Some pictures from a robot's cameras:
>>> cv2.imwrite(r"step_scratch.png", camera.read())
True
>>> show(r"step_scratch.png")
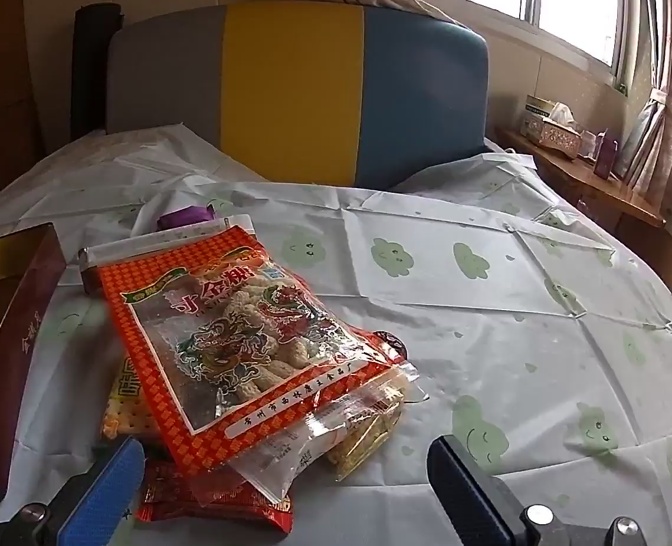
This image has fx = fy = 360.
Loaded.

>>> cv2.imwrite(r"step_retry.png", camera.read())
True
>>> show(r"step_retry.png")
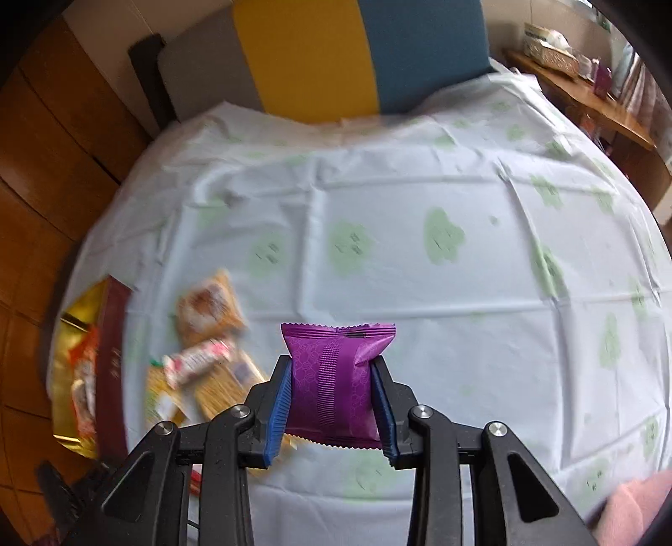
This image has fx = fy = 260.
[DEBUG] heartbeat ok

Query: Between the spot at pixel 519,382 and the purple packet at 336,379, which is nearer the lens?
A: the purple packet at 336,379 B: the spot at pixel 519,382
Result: A
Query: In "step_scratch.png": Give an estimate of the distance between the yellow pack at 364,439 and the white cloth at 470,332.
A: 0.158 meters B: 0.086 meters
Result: A
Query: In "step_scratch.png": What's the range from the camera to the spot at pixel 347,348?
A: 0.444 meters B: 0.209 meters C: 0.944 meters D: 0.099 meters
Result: B
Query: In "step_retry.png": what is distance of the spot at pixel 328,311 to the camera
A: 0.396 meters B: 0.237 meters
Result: B
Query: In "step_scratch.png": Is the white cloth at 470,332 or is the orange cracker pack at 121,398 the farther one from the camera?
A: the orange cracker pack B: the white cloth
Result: B
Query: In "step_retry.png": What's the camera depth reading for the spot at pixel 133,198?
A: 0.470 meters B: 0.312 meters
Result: A
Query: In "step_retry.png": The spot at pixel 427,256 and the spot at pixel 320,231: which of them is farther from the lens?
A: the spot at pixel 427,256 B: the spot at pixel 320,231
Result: B
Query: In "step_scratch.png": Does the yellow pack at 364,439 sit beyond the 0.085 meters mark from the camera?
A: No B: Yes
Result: B
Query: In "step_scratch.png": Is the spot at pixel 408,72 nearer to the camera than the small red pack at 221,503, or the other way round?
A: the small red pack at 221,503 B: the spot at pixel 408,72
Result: A
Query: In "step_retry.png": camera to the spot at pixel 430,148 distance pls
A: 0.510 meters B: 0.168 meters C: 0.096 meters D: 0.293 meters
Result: D
